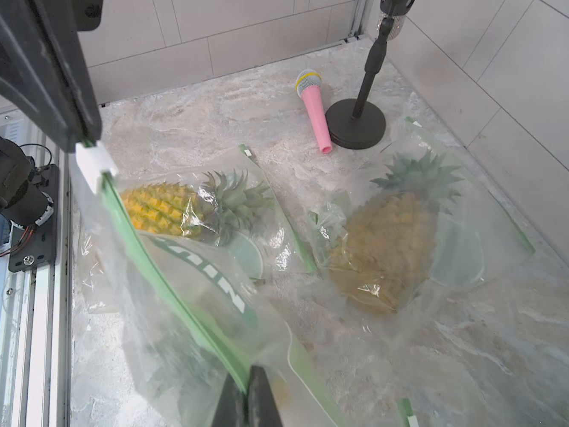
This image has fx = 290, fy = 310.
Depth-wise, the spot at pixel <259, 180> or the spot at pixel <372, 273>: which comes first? the spot at pixel <372, 273>
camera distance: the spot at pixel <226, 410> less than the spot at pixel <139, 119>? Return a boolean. true
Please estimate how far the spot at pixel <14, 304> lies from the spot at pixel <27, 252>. ~7.8 cm
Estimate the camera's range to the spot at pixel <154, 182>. ~50.7 cm
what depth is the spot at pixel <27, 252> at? ~41.8 cm
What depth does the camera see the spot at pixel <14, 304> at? ~38.5 cm
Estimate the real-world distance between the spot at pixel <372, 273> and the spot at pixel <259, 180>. ~23.9 cm
